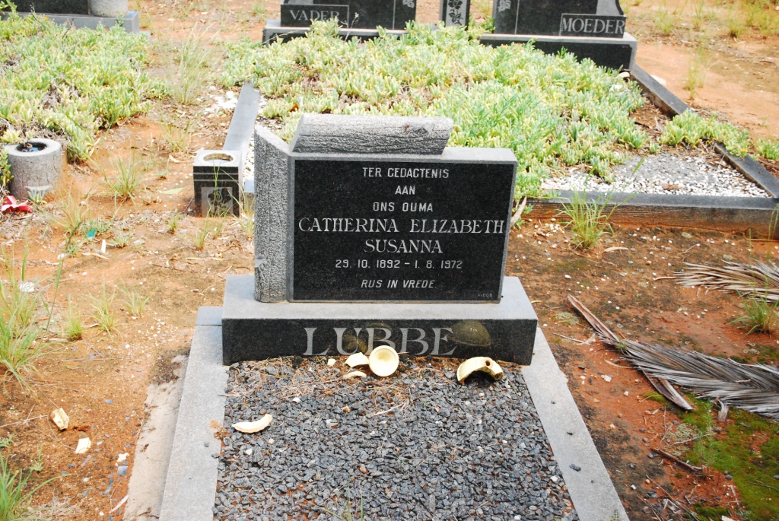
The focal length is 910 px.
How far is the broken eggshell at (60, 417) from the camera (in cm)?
232.2
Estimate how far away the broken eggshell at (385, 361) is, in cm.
249.2
